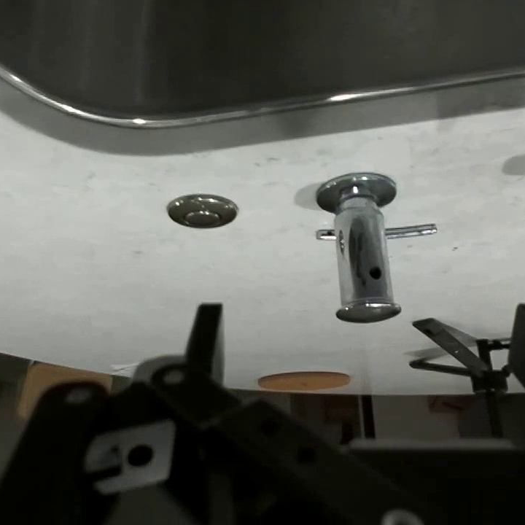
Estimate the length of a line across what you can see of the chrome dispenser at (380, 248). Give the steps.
Physical size ≈ 8.5 cm
Opposite edges: (361, 173), (397, 314)
Apparent size = √((397 - 361)² + (314 - 173)²) = 146 px
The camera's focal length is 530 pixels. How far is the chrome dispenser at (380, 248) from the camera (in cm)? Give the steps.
Distance from the camera = focal length × physical size / apparent size = 530 × 8.5 / 146 = 30.9 cm
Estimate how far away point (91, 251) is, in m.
0.416
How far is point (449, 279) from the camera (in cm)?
51.2
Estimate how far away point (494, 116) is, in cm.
26.8
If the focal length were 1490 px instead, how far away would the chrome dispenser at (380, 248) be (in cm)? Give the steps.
Distance from the camera = focal length × physical size / apparent size = 1490 × 8.5 / 146 = 86.7 cm
